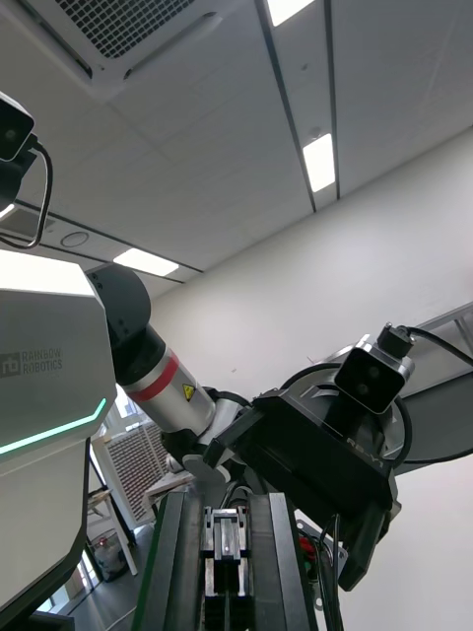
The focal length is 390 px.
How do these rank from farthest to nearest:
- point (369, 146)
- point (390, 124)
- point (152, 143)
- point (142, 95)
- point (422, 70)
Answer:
point (369, 146) > point (390, 124) > point (422, 70) > point (152, 143) > point (142, 95)

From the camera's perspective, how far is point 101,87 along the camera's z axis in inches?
85.70

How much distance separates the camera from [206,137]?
2.988m

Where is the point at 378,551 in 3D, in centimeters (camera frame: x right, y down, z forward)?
(28.8, 45.9, 74.7)

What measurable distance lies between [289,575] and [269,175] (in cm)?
405.7

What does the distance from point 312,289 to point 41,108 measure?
3.705 m

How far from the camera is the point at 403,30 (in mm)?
2660

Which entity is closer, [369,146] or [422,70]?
[422,70]

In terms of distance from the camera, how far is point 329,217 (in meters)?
5.117

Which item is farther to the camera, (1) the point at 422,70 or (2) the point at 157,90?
(1) the point at 422,70

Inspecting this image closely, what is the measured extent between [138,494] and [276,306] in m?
2.861

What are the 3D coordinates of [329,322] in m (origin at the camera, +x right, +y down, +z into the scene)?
(1.259, 0.081, 4.954)

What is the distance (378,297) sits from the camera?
4.727 meters

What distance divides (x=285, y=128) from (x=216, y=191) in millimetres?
900

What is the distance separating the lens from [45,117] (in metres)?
2.286

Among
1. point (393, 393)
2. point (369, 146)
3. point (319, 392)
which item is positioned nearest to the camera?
point (393, 393)

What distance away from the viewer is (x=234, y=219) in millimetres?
4535

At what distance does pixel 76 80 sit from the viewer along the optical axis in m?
2.095

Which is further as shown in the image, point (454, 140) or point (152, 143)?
point (454, 140)

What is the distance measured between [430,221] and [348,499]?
5.028 m

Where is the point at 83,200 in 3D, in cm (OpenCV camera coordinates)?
(-122.1, -95.9, 318.8)

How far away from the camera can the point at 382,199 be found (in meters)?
4.835

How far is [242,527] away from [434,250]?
5090 mm
